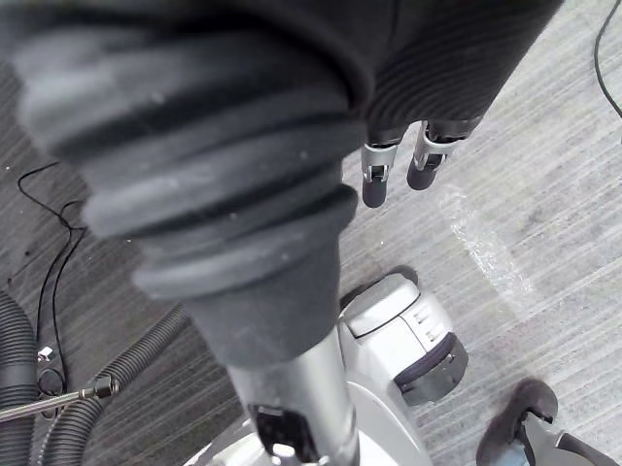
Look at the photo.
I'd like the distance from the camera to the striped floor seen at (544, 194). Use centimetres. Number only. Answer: 53.2
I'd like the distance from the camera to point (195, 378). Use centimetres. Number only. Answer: 68.5
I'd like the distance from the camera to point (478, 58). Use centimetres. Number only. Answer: 6.2
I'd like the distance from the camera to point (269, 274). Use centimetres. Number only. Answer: 5.3
